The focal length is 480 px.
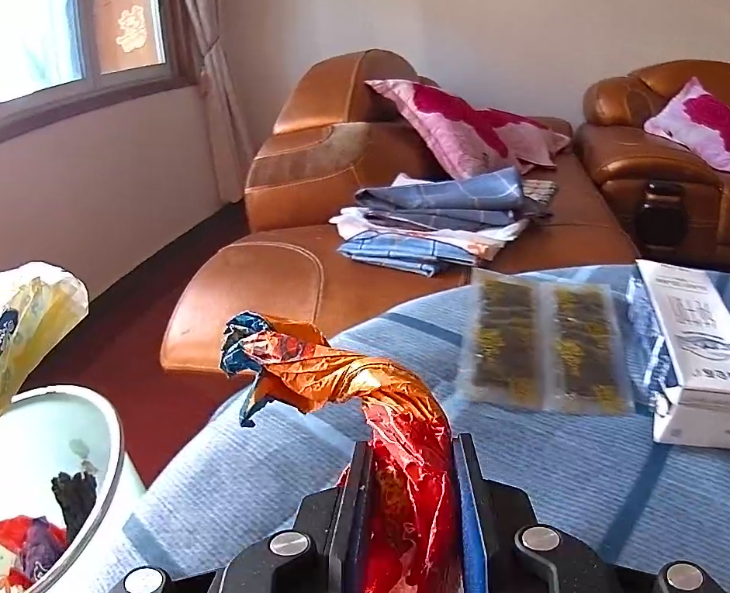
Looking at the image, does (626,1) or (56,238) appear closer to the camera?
(56,238)

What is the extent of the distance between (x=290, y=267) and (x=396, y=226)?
0.762ft

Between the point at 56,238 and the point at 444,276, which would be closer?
the point at 444,276

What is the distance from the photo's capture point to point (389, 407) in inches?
4.76

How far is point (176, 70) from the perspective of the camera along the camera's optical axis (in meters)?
2.191

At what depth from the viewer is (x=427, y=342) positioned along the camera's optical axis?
284mm

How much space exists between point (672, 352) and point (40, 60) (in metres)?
2.183

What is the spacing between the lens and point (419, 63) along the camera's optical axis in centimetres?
231.2

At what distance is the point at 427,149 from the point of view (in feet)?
4.608

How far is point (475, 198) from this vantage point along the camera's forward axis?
0.969 m

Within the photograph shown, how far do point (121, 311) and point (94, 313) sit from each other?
0.149m

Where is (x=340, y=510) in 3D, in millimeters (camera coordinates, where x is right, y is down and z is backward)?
(-5, 42, -88)

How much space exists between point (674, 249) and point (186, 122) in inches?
91.15

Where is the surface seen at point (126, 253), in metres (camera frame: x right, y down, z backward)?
(-1.066, -0.204, -1.954)

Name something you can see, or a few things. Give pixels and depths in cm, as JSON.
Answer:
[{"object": "bin", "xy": [25, 445], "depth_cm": 31.1}, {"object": "white box", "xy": [700, 360], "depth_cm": 18.5}]

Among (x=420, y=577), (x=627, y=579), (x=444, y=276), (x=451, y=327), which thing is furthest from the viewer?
(x=444, y=276)

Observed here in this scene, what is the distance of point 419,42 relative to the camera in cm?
225.8

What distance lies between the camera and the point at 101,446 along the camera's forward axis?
32.1cm
